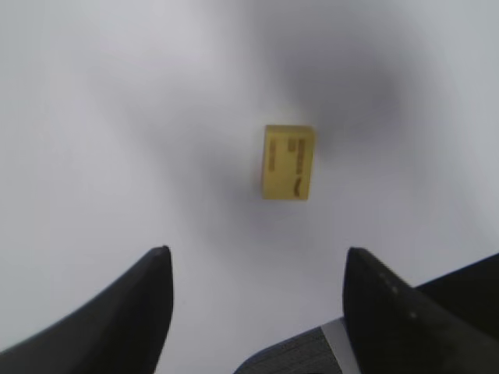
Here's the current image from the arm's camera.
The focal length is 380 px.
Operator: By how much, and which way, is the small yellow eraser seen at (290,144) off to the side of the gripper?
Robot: right by 1.5 centimetres
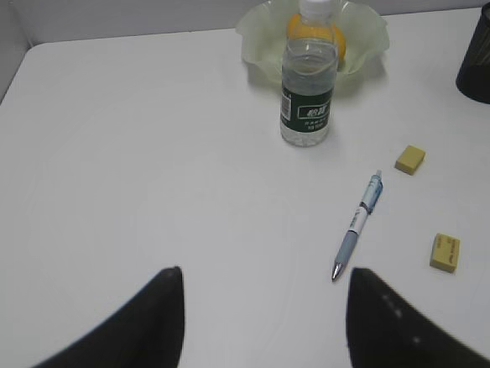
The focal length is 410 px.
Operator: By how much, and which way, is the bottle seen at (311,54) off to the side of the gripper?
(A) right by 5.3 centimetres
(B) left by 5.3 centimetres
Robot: A
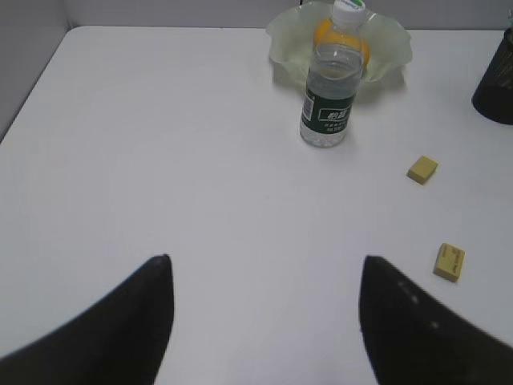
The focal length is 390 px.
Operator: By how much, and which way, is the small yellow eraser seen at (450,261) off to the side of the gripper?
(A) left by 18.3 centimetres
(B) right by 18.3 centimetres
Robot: B
